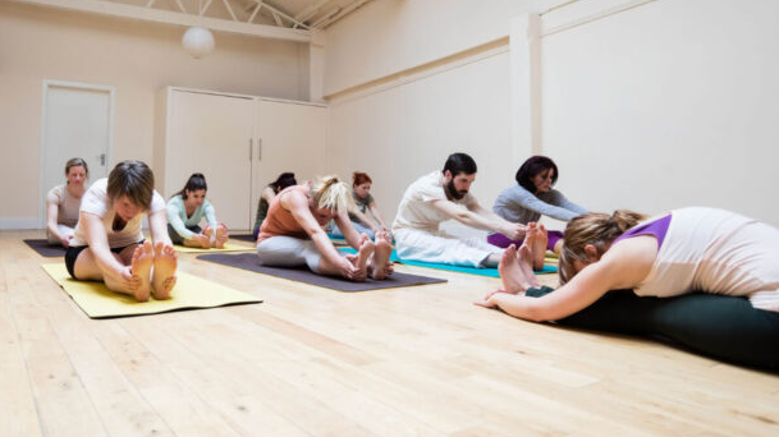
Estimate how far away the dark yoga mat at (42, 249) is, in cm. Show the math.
Edge pixels: (23, 241), (64, 254)
True size ≈ 36.8 cm
Apparent size = √((64 - 23)² + (254 - 241)²) = 43 px
Focal length ≈ 540 px
Distance from the camera = focal length × true size / apparent size = 540 × 36.8 / 43 = 462.1 cm
